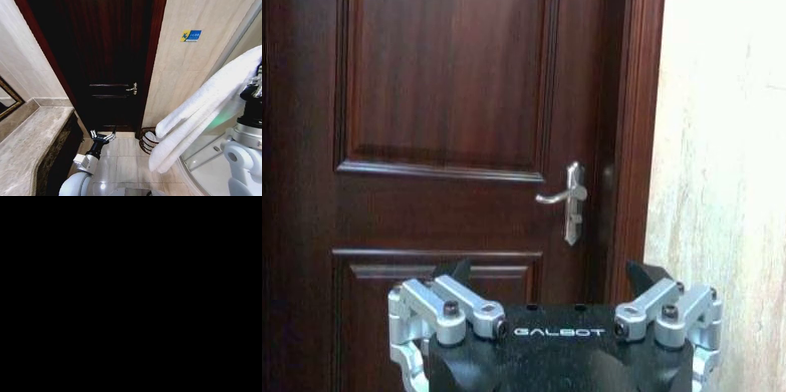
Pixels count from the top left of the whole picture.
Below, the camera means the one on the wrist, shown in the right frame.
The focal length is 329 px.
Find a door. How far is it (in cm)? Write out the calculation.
Location: (448, 114)
Opposite edges: (268, 154), (594, 155)
Size in the image = √((594 − 268)² + (155 − 154)²) = 326 px
Actual size ≈ 71.9 cm
Depth = focal length × actual size / size in the image = 329 × 71.9 / 326 = 72.6 cm
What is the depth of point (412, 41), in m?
0.730
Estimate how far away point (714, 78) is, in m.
0.772
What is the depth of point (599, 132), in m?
0.798
